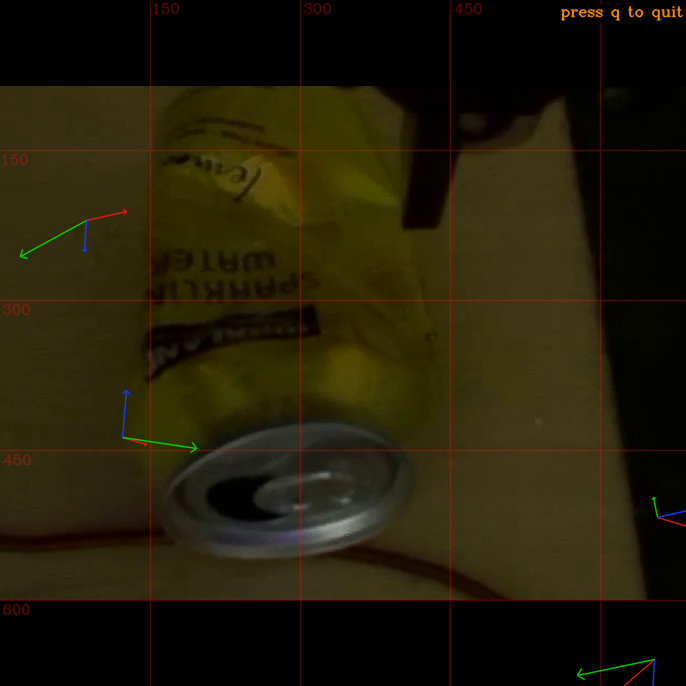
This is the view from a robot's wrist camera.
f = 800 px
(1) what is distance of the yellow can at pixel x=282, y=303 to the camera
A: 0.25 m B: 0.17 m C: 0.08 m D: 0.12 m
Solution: B: 0.17 m
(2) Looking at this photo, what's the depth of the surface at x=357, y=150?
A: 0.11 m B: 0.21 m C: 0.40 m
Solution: B: 0.21 m
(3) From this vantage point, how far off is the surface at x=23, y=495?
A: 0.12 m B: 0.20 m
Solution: B: 0.20 m
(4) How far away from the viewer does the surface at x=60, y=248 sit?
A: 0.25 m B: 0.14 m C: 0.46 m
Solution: A: 0.25 m
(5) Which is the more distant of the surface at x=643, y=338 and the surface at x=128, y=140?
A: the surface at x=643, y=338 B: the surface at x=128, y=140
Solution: B: the surface at x=128, y=140
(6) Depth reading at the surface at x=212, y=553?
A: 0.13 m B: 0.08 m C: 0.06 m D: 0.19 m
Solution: D: 0.19 m
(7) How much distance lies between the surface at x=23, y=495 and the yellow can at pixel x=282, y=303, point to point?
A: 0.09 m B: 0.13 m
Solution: A: 0.09 m
